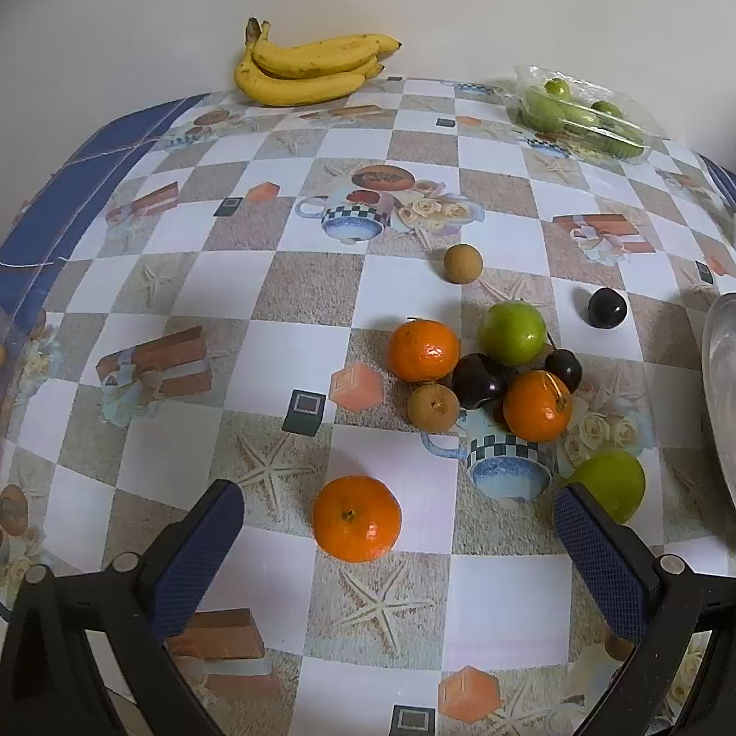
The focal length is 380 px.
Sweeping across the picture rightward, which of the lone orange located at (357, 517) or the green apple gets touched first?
the lone orange
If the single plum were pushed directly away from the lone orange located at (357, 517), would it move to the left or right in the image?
right
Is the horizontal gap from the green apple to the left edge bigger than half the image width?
yes
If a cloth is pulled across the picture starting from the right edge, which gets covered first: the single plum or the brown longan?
the single plum
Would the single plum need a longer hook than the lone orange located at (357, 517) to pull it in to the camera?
yes
